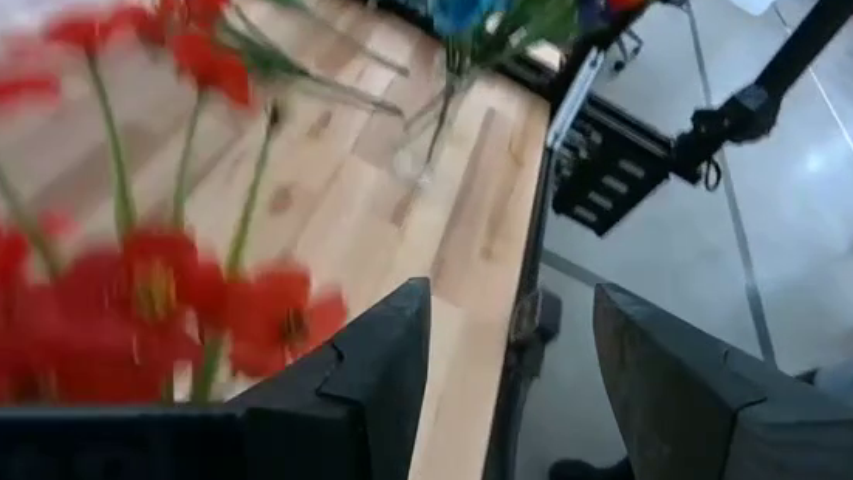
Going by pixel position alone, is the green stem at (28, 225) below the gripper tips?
no
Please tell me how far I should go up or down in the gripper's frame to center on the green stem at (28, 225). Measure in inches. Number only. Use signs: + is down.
2.8
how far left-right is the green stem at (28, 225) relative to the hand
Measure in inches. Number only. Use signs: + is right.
-13.1
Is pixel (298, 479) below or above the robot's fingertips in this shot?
below
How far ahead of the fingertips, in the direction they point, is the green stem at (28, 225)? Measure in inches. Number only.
9.4
